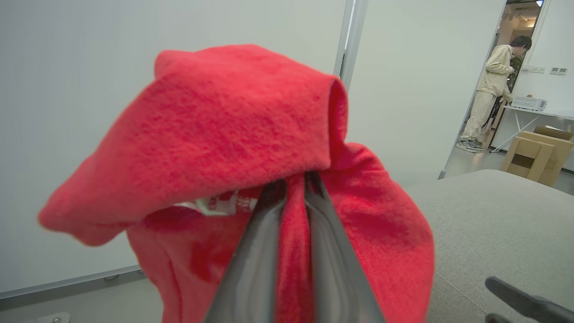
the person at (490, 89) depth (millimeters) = 2848
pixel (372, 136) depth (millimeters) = 897
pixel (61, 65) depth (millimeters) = 382
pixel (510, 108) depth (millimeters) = 2841
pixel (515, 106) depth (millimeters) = 2914
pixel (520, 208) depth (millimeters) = 622
